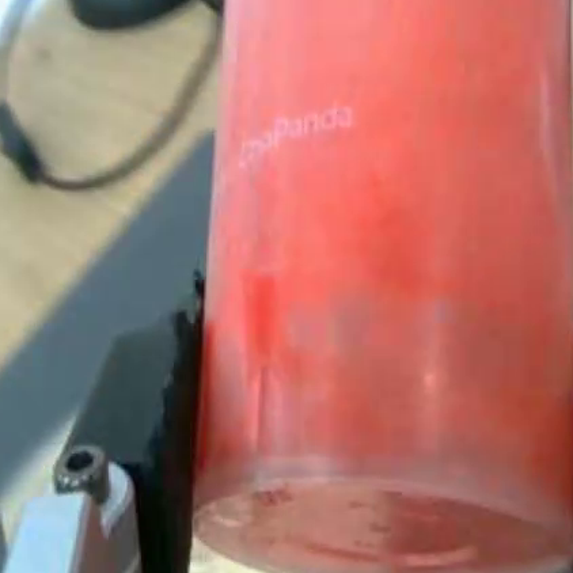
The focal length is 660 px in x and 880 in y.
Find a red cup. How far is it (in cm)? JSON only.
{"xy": [387, 403], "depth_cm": 8.9}
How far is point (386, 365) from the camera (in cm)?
9.0
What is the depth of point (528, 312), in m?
0.10
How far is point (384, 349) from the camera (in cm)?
9.0
